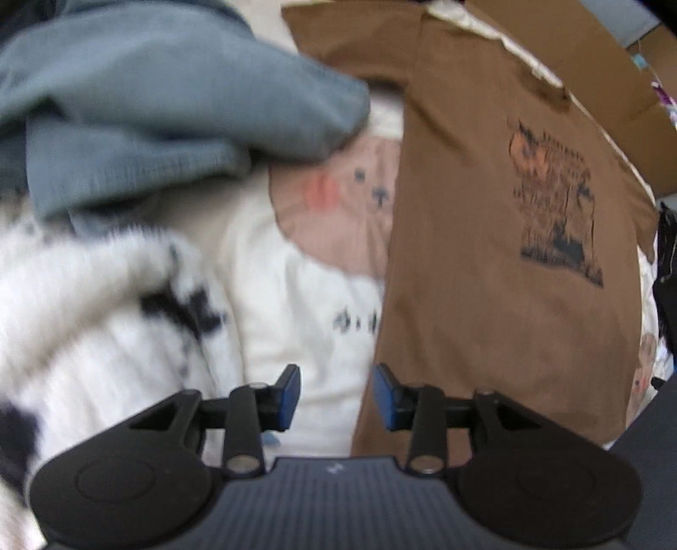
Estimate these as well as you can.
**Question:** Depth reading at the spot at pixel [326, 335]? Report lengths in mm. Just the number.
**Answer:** 262

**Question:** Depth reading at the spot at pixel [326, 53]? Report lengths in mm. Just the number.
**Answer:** 300

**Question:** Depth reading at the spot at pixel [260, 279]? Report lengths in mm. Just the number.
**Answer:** 250

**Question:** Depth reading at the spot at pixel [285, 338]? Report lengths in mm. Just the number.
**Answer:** 249

